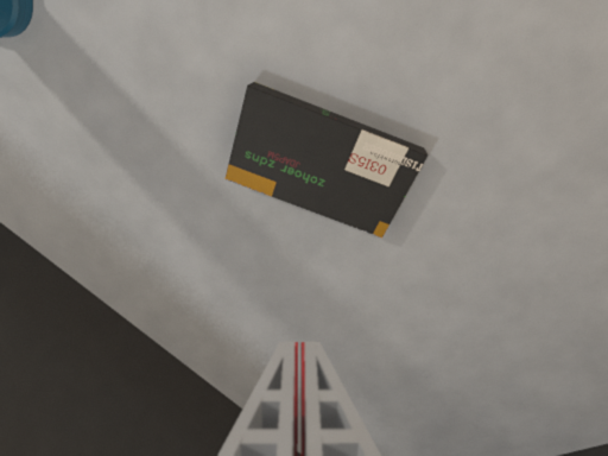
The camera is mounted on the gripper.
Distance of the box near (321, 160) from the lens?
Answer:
~34.8 cm
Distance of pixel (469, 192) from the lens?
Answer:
~36.9 cm
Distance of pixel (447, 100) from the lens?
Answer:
~32.9 cm
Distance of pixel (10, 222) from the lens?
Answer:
~48.1 cm
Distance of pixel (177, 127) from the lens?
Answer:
~37.9 cm
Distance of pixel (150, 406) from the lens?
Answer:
~61.0 cm
